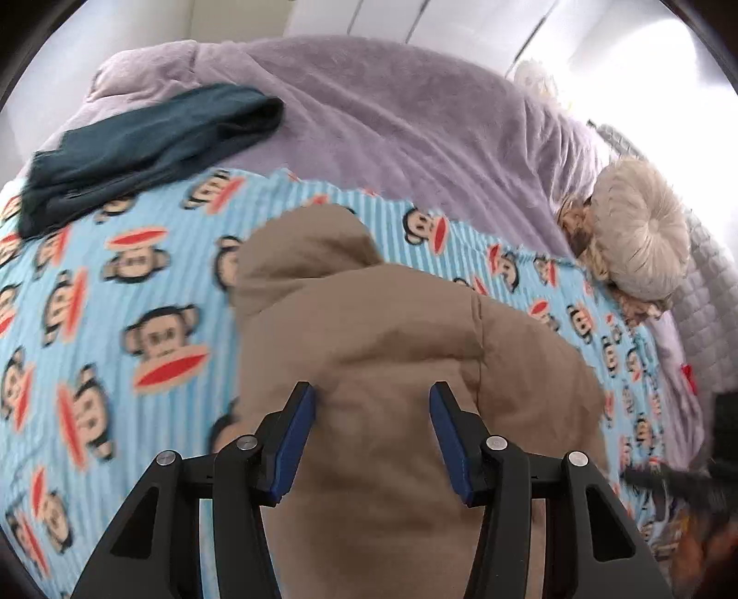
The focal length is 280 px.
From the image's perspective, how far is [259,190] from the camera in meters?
0.290

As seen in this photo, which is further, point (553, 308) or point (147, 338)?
point (553, 308)

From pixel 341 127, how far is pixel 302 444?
0.510 metres

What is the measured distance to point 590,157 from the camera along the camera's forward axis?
58.3cm

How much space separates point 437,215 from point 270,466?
0.396 meters

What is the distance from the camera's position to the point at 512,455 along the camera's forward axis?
0.065 metres

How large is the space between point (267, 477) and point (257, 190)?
12.31 inches

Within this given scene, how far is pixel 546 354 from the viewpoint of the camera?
0.424ft

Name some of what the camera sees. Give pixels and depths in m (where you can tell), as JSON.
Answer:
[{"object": "dark teal folded garment", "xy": [139, 142]}, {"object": "lilac plush bedspread", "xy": [392, 114], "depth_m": 0.496}, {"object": "cream round tufted cushion", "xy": [641, 239]}]

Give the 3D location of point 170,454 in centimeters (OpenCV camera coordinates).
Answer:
(-6.0, 4.2, 6.1)

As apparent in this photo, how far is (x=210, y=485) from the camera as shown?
5.9 centimetres

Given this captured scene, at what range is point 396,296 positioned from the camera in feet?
0.459

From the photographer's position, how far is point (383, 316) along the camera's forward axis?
0.131 m

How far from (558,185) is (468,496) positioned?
0.839 m

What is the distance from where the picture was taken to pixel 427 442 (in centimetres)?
10.5

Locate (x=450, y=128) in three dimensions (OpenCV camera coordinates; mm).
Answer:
(184, -429, 537)

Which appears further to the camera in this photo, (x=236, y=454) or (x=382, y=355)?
(x=382, y=355)

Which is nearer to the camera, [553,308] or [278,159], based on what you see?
[278,159]
